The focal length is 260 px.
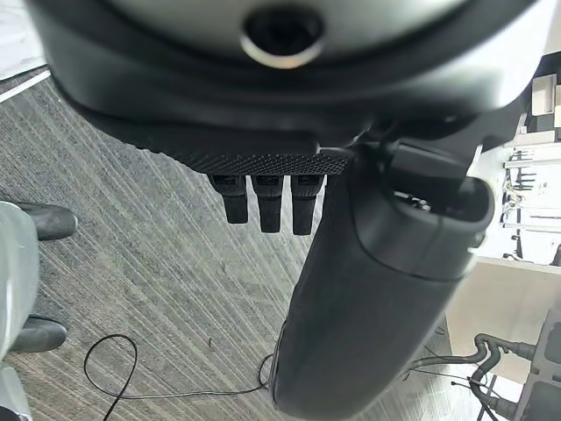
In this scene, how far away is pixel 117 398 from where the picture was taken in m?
0.59

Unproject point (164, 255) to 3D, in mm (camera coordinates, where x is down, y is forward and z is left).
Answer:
(80, 619, 302)

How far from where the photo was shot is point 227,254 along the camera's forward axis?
711mm

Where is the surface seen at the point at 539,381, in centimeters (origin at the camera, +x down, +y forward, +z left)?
(63.6, 103.9, -98.0)

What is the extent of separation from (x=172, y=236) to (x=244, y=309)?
298 millimetres

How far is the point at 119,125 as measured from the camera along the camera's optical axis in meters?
0.06

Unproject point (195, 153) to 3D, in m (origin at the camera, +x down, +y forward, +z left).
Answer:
(-0.017, 0.069, 0.026)

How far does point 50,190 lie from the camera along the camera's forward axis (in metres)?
0.50

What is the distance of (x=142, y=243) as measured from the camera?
23.34 inches

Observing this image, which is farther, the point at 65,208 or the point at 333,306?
the point at 65,208

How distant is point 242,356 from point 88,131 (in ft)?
2.23

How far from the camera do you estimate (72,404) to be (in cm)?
54.6

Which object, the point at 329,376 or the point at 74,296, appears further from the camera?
the point at 74,296

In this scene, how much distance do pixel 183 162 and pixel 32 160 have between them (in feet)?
1.99

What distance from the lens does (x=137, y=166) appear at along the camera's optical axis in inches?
22.41

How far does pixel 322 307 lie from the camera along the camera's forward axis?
6.5cm

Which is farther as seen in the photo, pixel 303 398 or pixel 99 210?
pixel 99 210

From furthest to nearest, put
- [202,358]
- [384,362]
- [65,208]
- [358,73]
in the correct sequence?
[202,358] → [65,208] → [384,362] → [358,73]

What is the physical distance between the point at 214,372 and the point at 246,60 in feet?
2.76

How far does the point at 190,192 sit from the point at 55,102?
0.29 metres

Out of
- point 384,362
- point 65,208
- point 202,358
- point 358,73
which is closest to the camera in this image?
point 358,73

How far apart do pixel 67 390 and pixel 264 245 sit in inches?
20.81

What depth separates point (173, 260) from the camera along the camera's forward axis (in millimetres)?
631
